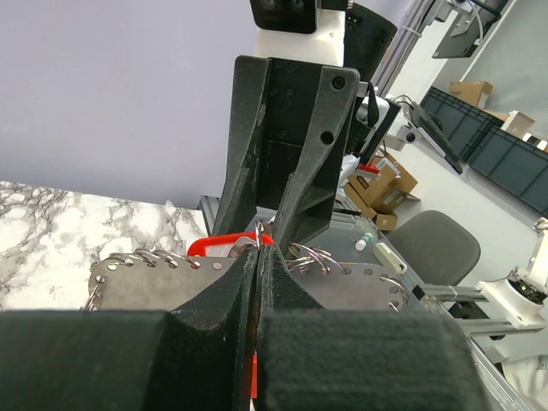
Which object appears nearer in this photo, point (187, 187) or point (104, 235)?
point (104, 235)

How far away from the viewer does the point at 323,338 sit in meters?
0.032

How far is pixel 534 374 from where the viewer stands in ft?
3.060

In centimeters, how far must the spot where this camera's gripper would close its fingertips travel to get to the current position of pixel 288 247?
3.3

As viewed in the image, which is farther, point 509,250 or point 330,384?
point 509,250

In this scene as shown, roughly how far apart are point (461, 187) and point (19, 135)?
2.671 m

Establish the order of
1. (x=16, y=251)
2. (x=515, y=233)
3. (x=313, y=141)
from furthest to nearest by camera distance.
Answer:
(x=515, y=233) → (x=16, y=251) → (x=313, y=141)

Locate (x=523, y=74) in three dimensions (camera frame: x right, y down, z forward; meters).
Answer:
(1.631, -0.894, 2.197)

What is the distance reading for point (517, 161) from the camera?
211.4 centimetres

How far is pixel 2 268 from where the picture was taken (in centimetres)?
45.9

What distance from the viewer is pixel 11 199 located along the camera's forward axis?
0.567m

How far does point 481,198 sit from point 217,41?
236.6 cm

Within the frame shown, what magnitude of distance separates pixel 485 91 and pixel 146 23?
252.3 cm

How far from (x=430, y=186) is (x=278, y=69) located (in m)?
2.858

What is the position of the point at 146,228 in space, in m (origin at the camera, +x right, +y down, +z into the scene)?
(-0.252, 0.035, 0.648)

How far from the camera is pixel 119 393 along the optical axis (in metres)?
0.029

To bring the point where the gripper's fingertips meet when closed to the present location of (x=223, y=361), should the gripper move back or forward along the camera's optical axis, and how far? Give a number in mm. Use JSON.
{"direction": "back", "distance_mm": 98}

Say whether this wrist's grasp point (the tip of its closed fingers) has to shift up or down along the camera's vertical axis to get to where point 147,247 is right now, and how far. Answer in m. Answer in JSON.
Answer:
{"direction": "down", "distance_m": 0.049}

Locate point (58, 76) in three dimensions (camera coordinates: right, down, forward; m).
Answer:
(-0.375, -0.229, 0.569)

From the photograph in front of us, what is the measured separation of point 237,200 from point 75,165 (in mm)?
619

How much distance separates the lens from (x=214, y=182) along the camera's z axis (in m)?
0.802

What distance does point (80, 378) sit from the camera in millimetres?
29

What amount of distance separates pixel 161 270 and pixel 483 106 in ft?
9.227

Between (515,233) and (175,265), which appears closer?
(175,265)

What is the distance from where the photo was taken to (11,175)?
24.75 inches

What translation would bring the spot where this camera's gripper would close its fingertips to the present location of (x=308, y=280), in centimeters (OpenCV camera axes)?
(2.2, 1.4, 0.7)

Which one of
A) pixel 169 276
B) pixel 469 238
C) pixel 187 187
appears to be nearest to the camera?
pixel 169 276
